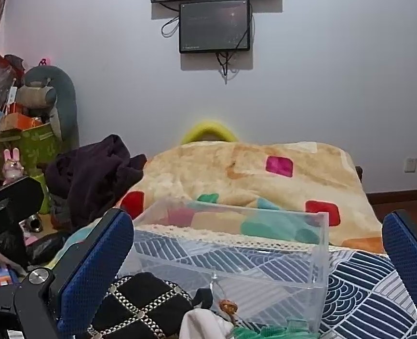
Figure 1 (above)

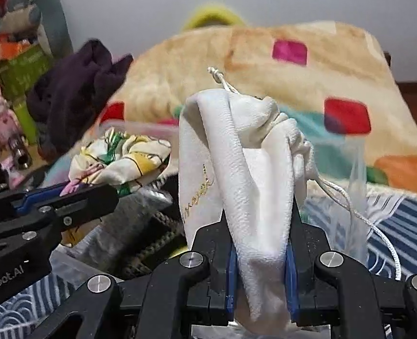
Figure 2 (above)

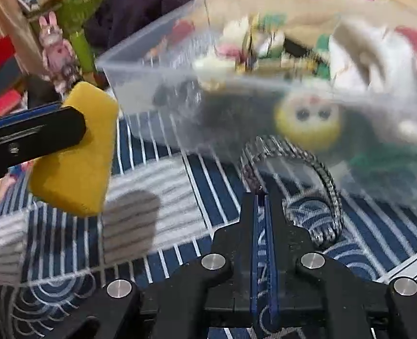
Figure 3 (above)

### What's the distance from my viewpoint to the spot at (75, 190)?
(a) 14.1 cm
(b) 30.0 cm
a

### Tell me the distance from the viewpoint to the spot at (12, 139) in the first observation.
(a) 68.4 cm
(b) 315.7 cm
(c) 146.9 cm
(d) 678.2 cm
c

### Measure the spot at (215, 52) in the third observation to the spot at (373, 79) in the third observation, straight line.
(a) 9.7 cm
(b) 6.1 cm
a

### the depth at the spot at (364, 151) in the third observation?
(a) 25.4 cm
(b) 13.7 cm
b

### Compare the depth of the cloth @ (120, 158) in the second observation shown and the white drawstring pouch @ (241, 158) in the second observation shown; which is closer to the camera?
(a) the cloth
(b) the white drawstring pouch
b

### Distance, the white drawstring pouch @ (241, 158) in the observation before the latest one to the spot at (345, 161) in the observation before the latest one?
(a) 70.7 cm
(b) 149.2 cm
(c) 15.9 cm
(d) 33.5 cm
c

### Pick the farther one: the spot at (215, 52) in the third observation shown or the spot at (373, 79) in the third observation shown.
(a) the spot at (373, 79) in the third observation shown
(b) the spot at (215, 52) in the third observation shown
b

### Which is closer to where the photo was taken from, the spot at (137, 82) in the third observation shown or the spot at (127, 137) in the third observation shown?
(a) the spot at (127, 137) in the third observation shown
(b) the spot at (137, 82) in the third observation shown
b

